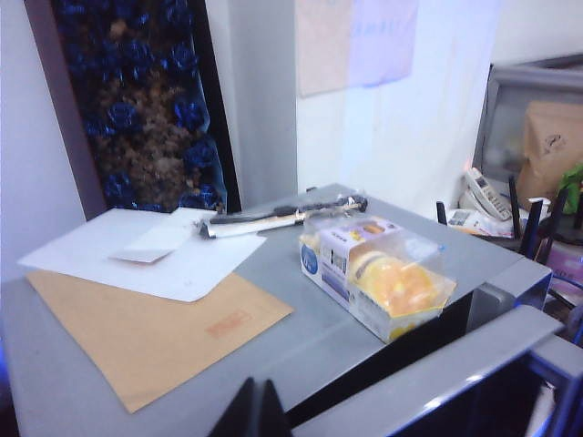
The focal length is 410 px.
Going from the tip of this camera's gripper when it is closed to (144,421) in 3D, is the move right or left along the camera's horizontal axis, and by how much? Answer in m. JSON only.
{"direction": "left", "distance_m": 0.086}

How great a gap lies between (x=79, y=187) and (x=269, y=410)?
611 millimetres

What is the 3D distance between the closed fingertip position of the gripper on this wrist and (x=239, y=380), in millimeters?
207

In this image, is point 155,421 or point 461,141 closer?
point 155,421

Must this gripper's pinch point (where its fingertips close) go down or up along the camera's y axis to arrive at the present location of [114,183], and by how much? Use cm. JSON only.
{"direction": "up", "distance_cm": 8.9}

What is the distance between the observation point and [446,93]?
3.037 feet

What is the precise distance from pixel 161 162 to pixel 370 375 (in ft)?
1.510

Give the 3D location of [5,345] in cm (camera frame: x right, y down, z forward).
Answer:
(-22.8, 9.8, 32.0)

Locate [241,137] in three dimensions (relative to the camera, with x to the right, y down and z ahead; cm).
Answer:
(-11.6, -16.6, 83.3)

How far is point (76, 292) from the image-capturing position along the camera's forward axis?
14.77 inches

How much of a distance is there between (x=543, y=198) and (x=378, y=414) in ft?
3.190

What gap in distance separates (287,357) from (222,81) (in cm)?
61.3

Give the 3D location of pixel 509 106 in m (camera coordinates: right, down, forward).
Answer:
(0.588, -0.318, 1.164)

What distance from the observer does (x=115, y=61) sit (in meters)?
0.587

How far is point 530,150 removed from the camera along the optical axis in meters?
1.035

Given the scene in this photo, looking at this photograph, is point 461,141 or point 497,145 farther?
point 497,145

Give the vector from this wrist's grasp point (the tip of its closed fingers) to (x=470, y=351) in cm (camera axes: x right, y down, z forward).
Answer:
(10.8, 3.9, 14.6)

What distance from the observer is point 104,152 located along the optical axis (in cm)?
58.4

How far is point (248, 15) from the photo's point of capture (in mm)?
702

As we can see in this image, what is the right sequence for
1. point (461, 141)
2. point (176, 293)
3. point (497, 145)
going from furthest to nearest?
point (497, 145)
point (461, 141)
point (176, 293)

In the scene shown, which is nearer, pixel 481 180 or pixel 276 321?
pixel 276 321

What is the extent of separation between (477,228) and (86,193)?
835 mm

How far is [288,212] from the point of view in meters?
0.511

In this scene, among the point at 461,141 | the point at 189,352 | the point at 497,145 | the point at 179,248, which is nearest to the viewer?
the point at 189,352

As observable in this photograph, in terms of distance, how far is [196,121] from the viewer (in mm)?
667

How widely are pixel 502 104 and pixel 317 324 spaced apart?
1.092 metres

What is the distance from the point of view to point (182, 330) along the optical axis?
0.330 metres
